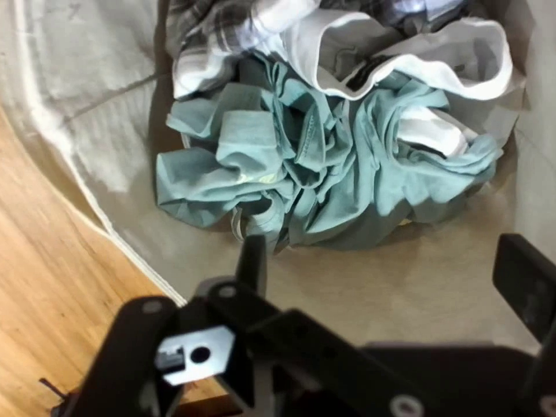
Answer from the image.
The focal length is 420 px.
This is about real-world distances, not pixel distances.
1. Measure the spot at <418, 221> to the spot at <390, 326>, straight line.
around 13 cm
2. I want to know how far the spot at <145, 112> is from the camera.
around 32 cm
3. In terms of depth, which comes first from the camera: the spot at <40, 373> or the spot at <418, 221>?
the spot at <418, 221>
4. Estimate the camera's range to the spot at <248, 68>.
around 32 cm
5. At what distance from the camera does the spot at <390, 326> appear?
around 40 cm
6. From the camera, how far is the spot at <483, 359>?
around 9 cm
